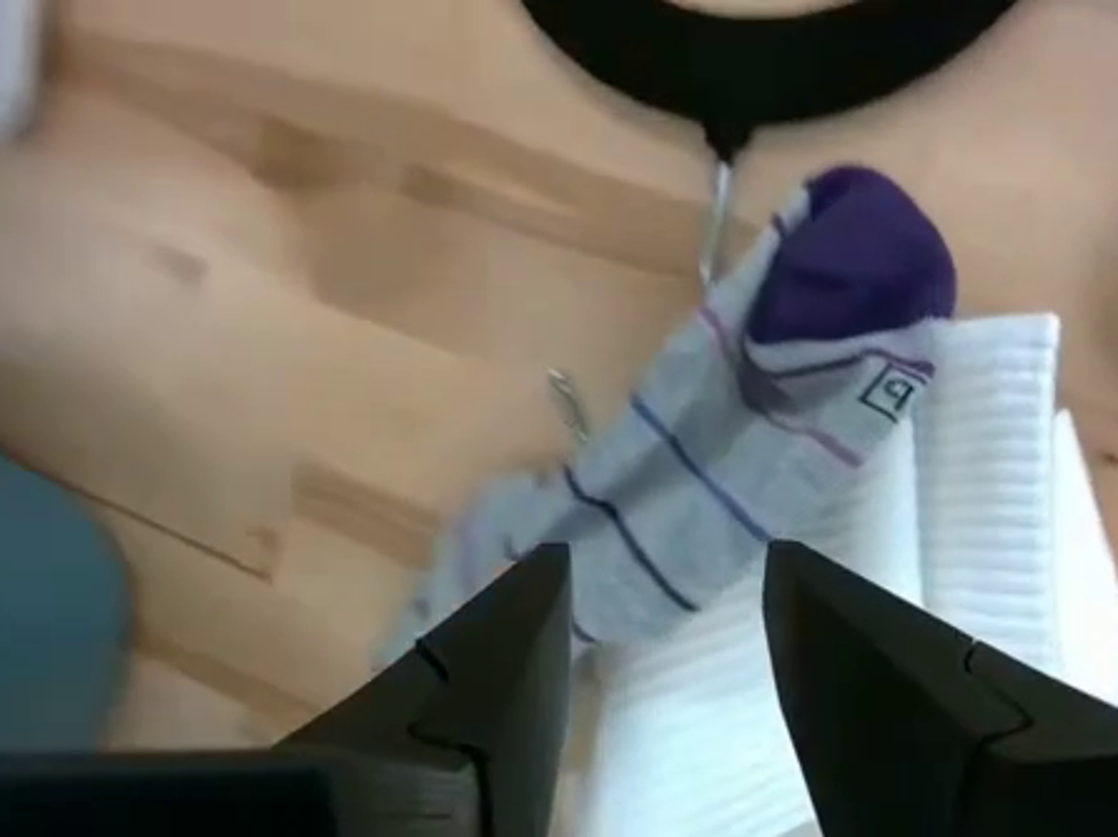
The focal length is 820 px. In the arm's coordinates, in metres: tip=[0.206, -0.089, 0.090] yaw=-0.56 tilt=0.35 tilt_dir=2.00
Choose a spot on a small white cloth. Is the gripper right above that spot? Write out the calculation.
Small white cloth: at (966, 525)
Where the gripper would land: (743, 499)
Error right in the image ≈ 0.044 m
Error up in the image ≈ -0.006 m
Image right, in the arm's axes = (cos(yaw), sin(yaw)) = (cos(-0.56), sin(-0.56)) = (0.847, -0.531)
Image up, in the arm's axes = (-sin(yaw), cos(yaw)) = (0.531, 0.847)
Move = error right × image right + error up × image up = 0.044 × (0.847, -0.531) + (-0.006) × (0.531, 0.847) = (0.034, -0.028) m
Target = tip + move = (0.206, -0.089) + (0.034, -0.028) = (0.240, -0.117) m
Distance to move = √(0.034² + (-0.028)²) = 0.044 m
Lined up (within 0.02 m)? 0.044 ≥ 0.02, so no
